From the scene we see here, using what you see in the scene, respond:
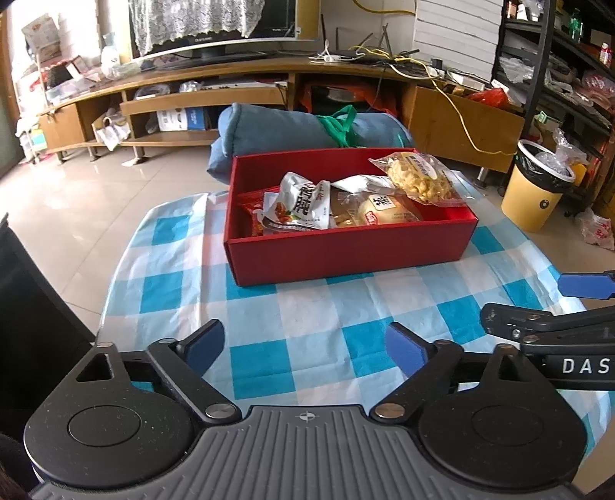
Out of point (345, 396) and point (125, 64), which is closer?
point (345, 396)

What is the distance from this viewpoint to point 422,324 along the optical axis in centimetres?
28.1

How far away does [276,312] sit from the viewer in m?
0.293

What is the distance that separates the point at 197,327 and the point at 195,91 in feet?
2.943

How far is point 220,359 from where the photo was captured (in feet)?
0.844

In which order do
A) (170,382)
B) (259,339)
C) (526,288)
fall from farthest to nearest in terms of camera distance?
(526,288) → (259,339) → (170,382)

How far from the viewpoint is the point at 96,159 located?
3.846 feet

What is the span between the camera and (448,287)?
0.312 metres

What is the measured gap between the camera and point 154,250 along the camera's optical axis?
1.159 ft

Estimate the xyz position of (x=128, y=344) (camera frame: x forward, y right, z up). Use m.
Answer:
(0.262, -0.196, -0.092)

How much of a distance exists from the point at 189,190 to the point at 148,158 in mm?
424

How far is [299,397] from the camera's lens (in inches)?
9.26

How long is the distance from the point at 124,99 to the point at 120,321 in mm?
1073

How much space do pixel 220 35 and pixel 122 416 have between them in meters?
1.232

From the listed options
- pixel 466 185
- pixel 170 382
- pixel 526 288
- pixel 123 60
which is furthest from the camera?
pixel 123 60

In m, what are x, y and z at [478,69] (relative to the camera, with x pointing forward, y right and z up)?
(0.888, 0.755, 0.840)

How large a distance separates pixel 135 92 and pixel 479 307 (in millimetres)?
1283

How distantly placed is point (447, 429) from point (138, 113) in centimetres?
125.8

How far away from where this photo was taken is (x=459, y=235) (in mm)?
303

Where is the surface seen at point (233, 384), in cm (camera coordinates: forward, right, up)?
(24.1, -6.8, -11.4)

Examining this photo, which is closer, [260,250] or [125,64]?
[260,250]

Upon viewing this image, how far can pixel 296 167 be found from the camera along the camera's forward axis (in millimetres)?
409

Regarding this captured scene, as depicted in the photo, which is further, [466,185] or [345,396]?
[466,185]
